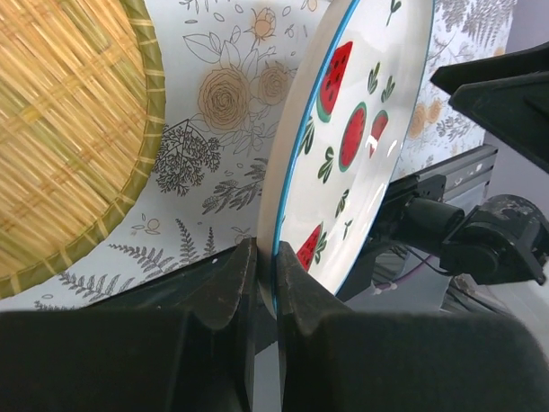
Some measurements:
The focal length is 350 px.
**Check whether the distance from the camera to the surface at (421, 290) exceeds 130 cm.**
no

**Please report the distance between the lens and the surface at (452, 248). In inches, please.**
The depth is 14.3 in.

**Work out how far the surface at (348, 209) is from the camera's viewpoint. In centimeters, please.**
Maybe 25.1 cm.

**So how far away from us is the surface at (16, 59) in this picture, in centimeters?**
Maybe 14.2 cm.

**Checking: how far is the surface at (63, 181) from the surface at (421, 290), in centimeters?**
Roughly 55.8 cm in a straight line.

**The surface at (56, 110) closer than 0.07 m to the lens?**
no

